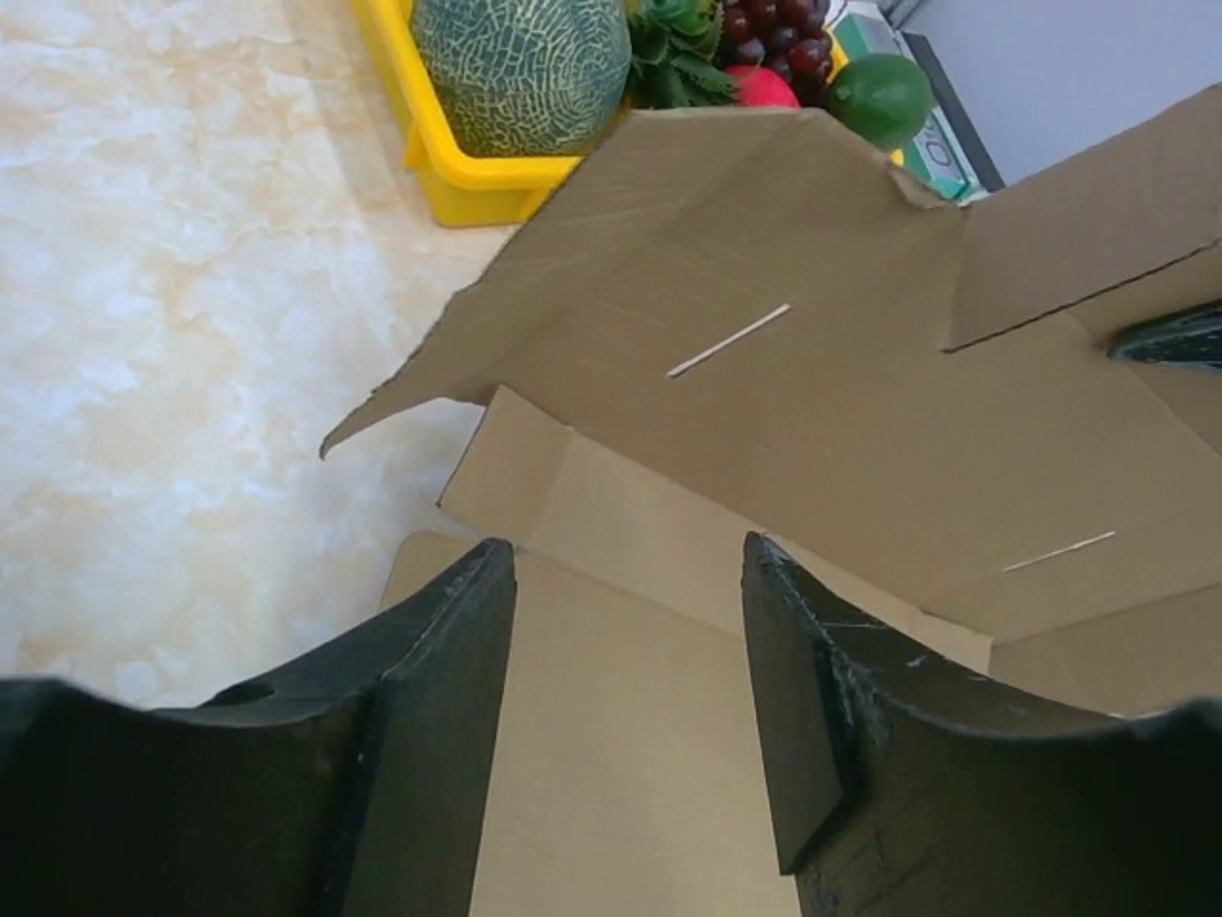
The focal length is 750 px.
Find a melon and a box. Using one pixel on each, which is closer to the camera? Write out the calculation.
Melon: at (527, 75), depth ≈ 36.9 cm
Box: at (745, 329), depth ≈ 26.2 cm
Depths: 26.2 < 36.9
Closer to the camera: box
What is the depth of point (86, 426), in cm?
30.5
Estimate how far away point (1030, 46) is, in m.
0.749
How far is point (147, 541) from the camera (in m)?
0.299
